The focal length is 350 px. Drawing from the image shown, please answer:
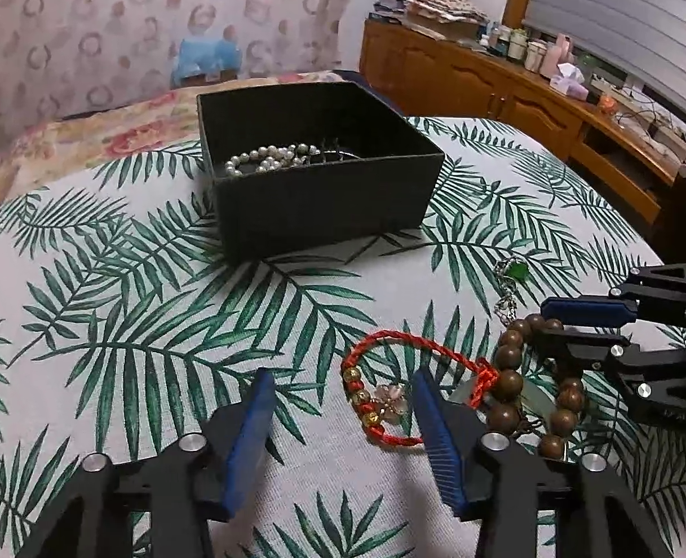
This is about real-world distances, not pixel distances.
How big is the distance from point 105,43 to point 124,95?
1.157 feet

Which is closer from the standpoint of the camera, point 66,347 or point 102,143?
point 66,347

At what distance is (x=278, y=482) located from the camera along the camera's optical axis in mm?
116

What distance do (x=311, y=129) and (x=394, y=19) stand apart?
198.0cm

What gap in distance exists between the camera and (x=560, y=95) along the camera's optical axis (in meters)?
0.965

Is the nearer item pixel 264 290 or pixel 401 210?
pixel 264 290

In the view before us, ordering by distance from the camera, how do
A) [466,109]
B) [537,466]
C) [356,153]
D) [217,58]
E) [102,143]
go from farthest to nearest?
[217,58] > [466,109] > [102,143] > [356,153] > [537,466]

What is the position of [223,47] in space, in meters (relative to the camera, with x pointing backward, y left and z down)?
(-1.520, 0.657, -1.282)

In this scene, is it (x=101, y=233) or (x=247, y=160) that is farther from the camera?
(x=247, y=160)

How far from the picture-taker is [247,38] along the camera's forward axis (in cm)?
156.2

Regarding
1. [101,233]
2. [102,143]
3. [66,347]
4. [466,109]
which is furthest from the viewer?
[466,109]

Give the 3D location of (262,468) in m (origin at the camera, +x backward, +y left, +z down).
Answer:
(-0.119, 0.032, 0.074)

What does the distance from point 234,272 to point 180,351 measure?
53mm

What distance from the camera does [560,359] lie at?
6.25 inches

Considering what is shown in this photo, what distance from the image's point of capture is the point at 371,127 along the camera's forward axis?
245mm

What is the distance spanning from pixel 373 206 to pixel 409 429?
0.119m

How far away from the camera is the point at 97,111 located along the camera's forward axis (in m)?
0.981

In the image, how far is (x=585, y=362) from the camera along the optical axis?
13.8 cm

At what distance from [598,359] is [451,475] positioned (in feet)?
0.384

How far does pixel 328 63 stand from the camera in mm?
1853

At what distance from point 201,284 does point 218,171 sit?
105 millimetres

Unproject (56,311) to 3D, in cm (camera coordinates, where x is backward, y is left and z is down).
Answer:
(-14.6, 16.2, 1.7)

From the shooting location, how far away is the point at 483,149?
0.329m
